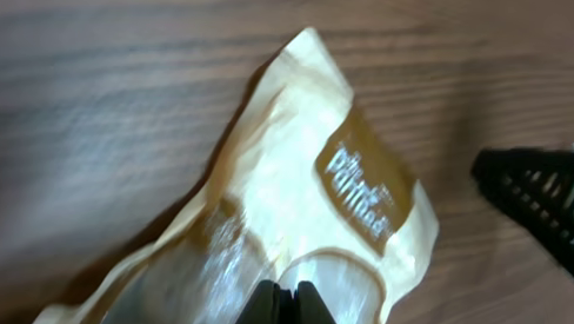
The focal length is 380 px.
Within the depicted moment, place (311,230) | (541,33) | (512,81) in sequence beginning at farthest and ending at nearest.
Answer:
(541,33) > (512,81) > (311,230)

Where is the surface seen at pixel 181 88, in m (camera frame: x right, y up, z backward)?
(-0.043, 0.030, -0.157)

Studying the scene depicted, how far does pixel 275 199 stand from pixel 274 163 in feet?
0.05

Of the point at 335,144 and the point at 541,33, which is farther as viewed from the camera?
the point at 541,33

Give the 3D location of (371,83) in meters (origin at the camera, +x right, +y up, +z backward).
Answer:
(0.049, 0.046, -0.223)

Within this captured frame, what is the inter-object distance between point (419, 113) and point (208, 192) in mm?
157

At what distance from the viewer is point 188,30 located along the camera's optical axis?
0.522ft

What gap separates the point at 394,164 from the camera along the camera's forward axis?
0.22 metres

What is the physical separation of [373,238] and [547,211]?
7.8 centimetres

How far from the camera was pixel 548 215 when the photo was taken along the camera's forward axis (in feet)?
0.56

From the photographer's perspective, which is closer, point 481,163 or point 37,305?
point 37,305

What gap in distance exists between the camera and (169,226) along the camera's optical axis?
0.488 ft

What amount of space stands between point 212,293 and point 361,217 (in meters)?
0.08

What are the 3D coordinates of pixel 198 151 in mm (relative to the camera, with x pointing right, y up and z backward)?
(-38, 4, -161)

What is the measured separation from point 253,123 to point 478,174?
114 millimetres

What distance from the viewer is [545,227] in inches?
6.66

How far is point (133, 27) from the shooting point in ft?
0.48

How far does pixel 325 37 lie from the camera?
0.666ft

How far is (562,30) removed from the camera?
0.39 m

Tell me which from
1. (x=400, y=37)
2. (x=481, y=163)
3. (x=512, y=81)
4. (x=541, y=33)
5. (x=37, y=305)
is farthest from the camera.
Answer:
(x=541, y=33)

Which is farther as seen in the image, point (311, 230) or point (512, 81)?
point (512, 81)

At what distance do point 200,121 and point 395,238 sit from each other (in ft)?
0.39

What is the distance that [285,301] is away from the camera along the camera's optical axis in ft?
0.29
